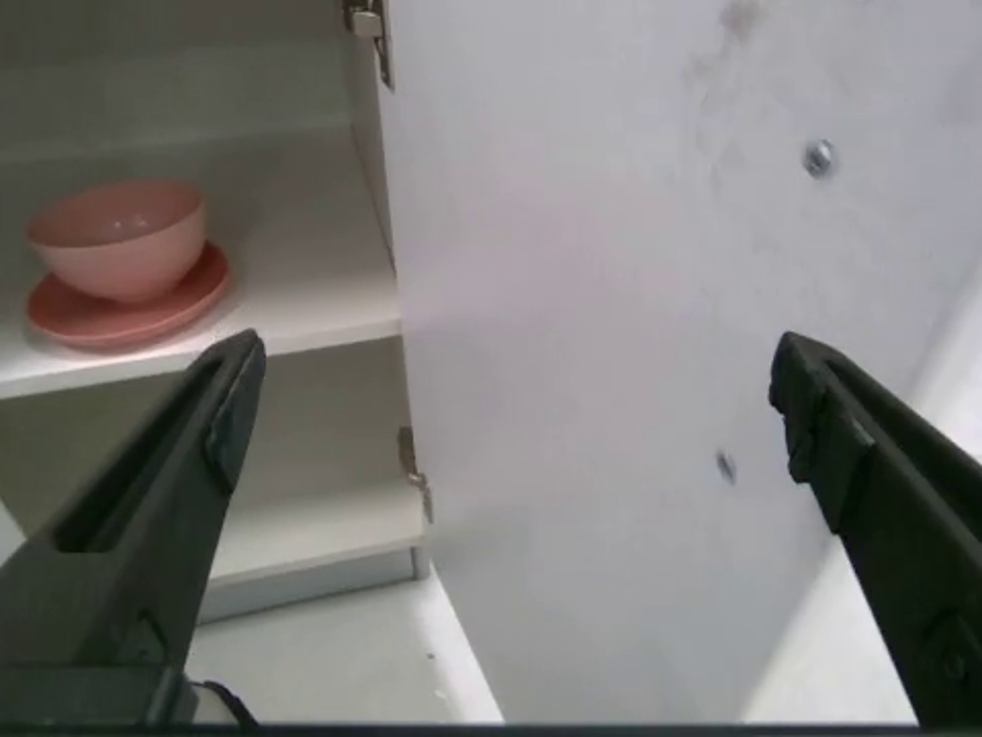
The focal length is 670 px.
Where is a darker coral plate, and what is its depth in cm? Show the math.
Pixel: (129, 312)
Edges: (31, 325), (228, 285)
Size in pixels = sqrt((228 - 31)**2 + (325 - 285)**2) = 201 px
Actual size ~ 15.4 cm
Depth = focal length * actual size / size in pixels = 670 * 15.4 / 201 = 51.3 cm
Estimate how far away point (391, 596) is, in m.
0.787
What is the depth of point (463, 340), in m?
0.408
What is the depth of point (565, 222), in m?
0.250
